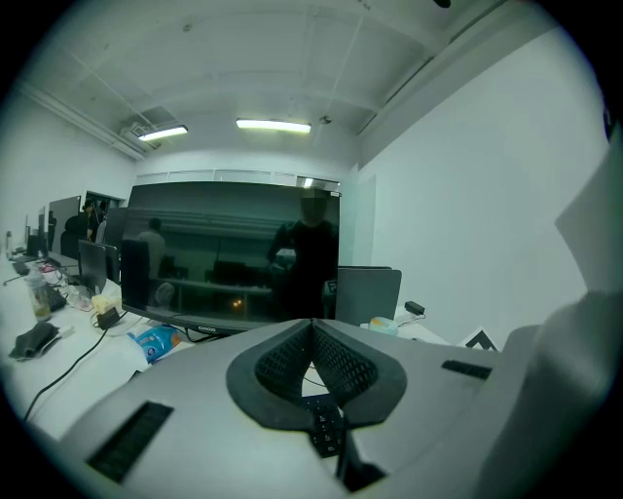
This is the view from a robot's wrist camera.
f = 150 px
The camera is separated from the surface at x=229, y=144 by 2.73m.
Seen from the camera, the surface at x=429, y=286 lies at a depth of 1.24m.
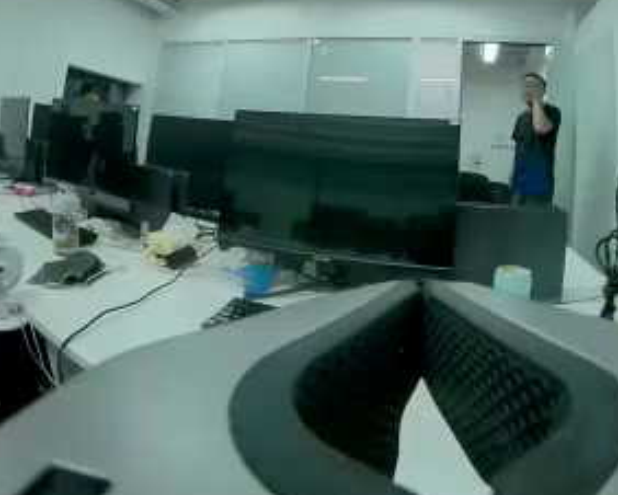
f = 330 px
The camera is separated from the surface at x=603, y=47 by 1.64m.
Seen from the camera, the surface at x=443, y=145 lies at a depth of 0.74m.
